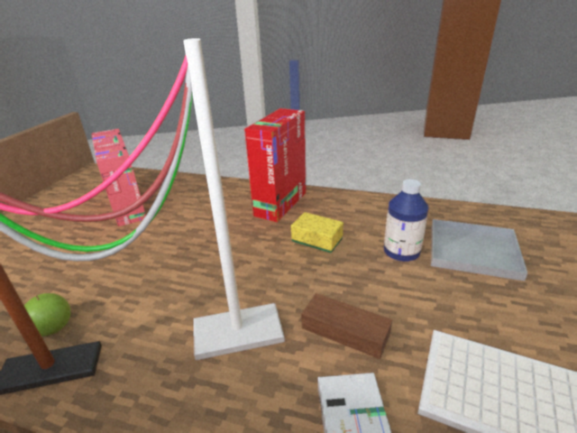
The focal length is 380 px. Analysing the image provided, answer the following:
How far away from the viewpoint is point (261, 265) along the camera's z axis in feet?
2.318

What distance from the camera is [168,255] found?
744 mm

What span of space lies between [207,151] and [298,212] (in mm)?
473

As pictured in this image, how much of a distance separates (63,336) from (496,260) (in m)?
0.740

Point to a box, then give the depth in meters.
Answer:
(126, 184), 0.808 meters

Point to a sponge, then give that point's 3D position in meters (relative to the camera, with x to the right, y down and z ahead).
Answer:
[317, 232], at (0.056, 0.030, 0.722)

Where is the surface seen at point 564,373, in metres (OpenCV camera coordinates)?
(0.347, 0.197, 0.473)

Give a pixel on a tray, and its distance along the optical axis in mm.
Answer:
(477, 249), 718 mm

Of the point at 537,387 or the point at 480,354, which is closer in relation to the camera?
the point at 537,387

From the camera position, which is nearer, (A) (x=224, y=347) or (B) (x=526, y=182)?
(A) (x=224, y=347)

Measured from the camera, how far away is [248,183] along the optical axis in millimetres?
1002

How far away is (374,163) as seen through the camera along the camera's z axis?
8.907ft

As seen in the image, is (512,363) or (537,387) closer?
(537,387)

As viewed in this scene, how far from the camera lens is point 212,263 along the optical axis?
0.717 m

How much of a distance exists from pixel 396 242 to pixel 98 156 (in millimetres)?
620

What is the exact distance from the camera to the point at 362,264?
2.287 ft

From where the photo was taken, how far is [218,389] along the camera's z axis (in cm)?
49.3

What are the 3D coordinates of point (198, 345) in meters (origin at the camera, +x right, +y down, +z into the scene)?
(-0.127, 0.184, 0.535)

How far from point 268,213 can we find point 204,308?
0.280 meters

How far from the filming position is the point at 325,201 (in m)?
0.903
